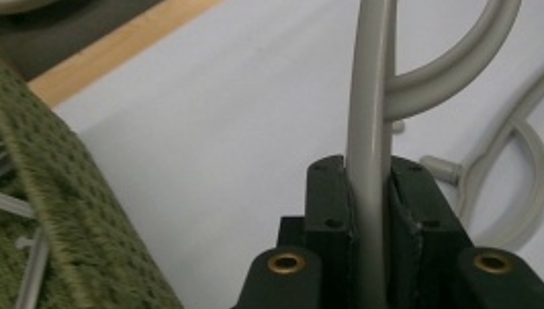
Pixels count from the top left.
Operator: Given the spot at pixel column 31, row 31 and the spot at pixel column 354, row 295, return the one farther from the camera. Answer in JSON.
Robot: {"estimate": "spot at pixel column 31, row 31"}
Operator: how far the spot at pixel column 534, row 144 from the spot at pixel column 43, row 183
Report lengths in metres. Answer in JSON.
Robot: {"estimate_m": 0.284}
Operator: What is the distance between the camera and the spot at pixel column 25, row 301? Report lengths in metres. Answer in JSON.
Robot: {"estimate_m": 0.296}
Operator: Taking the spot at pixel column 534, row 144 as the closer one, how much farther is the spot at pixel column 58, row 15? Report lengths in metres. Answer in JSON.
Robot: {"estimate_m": 1.496}
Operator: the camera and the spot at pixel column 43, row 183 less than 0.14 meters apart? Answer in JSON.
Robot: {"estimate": false}
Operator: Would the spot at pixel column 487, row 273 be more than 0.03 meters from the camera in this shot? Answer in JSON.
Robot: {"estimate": true}
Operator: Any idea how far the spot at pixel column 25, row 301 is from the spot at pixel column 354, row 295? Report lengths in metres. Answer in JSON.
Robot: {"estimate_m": 0.280}
